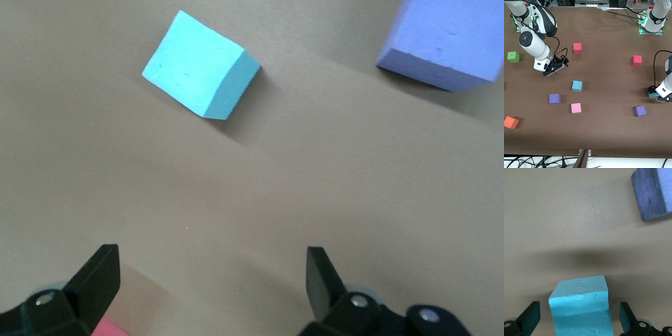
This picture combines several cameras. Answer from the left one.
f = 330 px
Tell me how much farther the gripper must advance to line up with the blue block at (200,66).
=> approximately 9.5 cm
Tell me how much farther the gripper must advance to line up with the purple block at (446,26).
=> approximately 4.9 cm
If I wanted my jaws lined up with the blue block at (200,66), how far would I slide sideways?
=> 1.6 cm to the left
